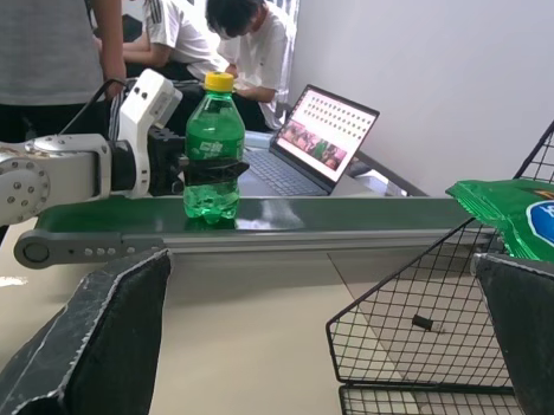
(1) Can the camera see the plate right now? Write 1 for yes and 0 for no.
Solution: 0
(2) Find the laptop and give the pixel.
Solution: (322,131)
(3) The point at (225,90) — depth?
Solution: 47.5 cm
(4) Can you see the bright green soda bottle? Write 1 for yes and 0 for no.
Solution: 1
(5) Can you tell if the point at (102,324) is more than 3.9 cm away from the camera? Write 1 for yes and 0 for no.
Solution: 1
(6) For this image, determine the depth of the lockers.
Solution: Not in the image
